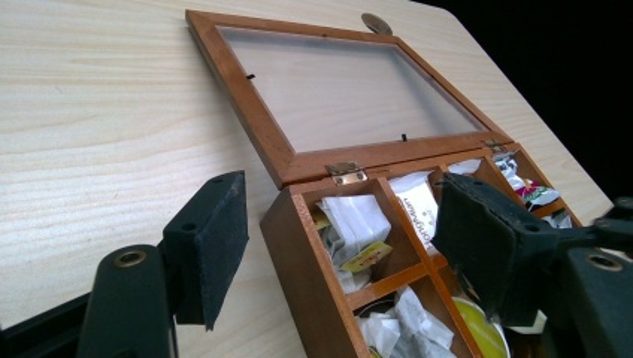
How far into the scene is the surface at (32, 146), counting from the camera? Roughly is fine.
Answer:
about 175 mm
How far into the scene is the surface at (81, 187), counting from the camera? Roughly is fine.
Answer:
about 175 mm
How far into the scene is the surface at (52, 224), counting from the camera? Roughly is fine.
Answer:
about 160 mm
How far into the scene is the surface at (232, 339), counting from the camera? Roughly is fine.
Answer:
about 168 mm
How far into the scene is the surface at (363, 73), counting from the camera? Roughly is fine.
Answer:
about 357 mm
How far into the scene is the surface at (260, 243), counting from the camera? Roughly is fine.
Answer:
about 202 mm
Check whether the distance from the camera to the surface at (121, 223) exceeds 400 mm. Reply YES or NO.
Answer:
NO
